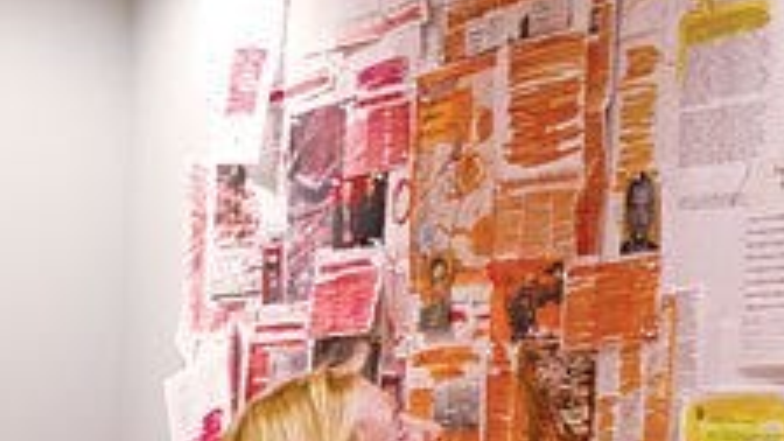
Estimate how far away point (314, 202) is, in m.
3.314
